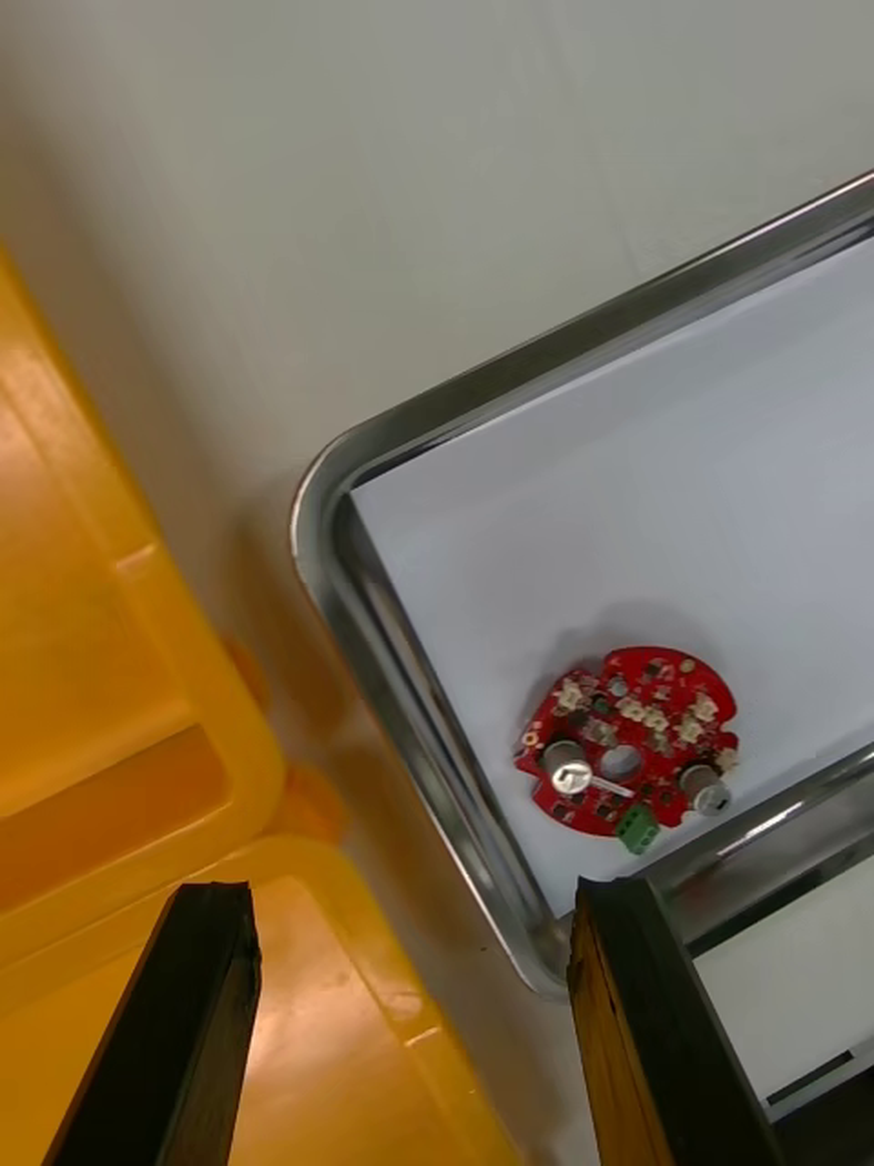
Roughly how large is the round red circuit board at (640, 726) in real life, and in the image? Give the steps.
Physical size ≈ 9.0 cm
Opposite edges: (555, 818), (702, 662)
Size in pixels = √((702 - 555)² + (818 - 662)²) = 214 px
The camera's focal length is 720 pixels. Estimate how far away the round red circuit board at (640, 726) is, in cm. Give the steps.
Depth = focal length × physical size / size in pixels = 720 × 9.0 / 214 = 30.3 cm
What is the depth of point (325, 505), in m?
0.238
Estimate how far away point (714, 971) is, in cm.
34.4
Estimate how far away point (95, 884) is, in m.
0.208
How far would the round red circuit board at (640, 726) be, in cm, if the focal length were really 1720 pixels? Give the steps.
Depth = focal length × physical size / size in pixels = 1720 × 9.0 / 214 = 72.3 cm
